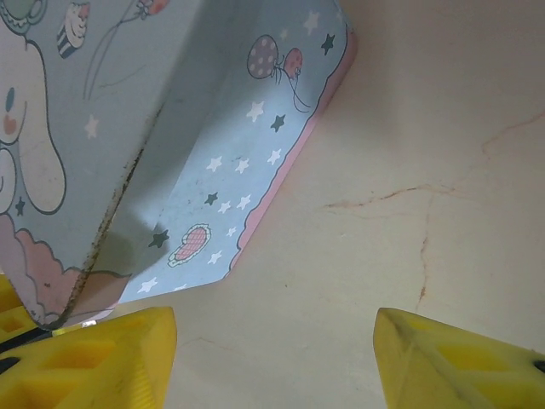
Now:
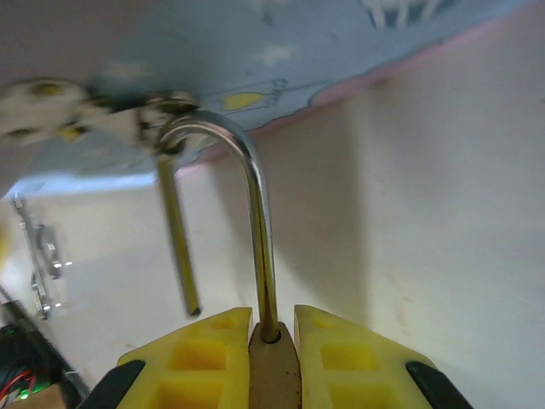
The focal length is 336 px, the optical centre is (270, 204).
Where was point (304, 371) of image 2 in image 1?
on the gripper
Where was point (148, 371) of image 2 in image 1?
on the gripper
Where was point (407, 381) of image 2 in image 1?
on the gripper
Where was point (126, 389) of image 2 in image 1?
on the gripper
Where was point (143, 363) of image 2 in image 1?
on the gripper
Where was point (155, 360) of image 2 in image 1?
on the gripper
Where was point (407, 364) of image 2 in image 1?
on the gripper
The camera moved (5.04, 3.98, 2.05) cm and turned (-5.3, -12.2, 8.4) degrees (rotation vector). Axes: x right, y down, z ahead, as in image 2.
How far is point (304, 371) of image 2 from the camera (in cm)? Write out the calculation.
Same point in image 1: it moves with the camera, so can't triangulate
Depth ≈ 6.1 cm
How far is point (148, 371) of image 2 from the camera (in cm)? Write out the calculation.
Same point in image 1: it moves with the camera, so can't triangulate
Depth ≈ 6.1 cm
